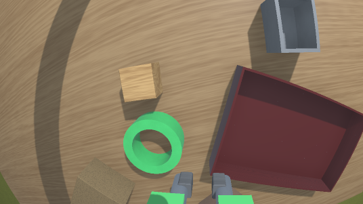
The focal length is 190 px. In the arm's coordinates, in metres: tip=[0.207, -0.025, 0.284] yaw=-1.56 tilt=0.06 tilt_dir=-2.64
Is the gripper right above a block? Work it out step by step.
Block: at (141, 82)
Going straight down, the gripper lands at: (203, 107)
Offset right in the picture ~ -0.099 m
Offset up in the picture ~ 0.055 m
Picture right, in the arm's axes = (cos(yaw), sin(yaw)) = (cos(-1.56), sin(-1.56)) = (0.011, -1.000)
Picture up, in the arm's axes = (-sin(yaw), cos(yaw)) = (1.000, 0.011)
Move = offset right * picture right + offset up * picture up = -0.099 * (0.011, -1.000) + 0.055 * (1.000, 0.011) = (0.054, 0.100) m
Goal = tip + move = (0.207, -0.025) + (0.054, 0.100) = (0.261, 0.075) m
Length of the move = sqrt(0.054**2 + 0.100**2) = 0.114 m
Lined up (within 0.02 m)? 0.114 >= 0.02, so no
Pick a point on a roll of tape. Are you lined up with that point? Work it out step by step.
Roll of tape: at (147, 157)
Going straight down, the gripper lands at: (203, 107)
Offset right in the picture ~ -0.110 m
Offset up in the picture ~ -0.100 m
Picture right, in the arm's axes = (cos(yaw), sin(yaw)) = (cos(-1.56), sin(-1.56)) = (0.011, -1.000)
Picture up, in the arm's axes = (-sin(yaw), cos(yaw)) = (1.000, 0.011)
Move = offset right * picture right + offset up * picture up = -0.110 * (0.011, -1.000) + (-0.100) * (1.000, 0.011) = (-0.101, 0.109) m
Goal = tip + move = (0.207, -0.025) + (-0.101, 0.109) = (0.106, 0.084) m
Length of the move = sqrt((-0.101)**2 + 0.109**2) = 0.149 m
Lined up (within 0.02 m)? 0.149 >= 0.02, so no
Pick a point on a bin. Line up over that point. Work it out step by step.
Bin: at (284, 134)
Going straight down, the gripper lands at: (203, 107)
Offset right in the picture ~ 0.171 m
Offset up in the picture ~ -0.052 m
Picture right, in the arm's axes = (cos(yaw), sin(yaw)) = (cos(-1.56), sin(-1.56)) = (0.011, -1.000)
Picture up, in the arm's axes = (-sin(yaw), cos(yaw)) = (1.000, 0.011)
Move = offset right * picture right + offset up * picture up = 0.171 * (0.011, -1.000) + (-0.052) * (1.000, 0.011) = (-0.050, -0.172) m
Goal = tip + move = (0.207, -0.025) + (-0.050, -0.172) = (0.157, -0.197) m
Length of the move = sqrt((-0.050)**2 + (-0.172)**2) = 0.179 m
Already lined up (within 0.02 m)? 0.179 >= 0.02, so no
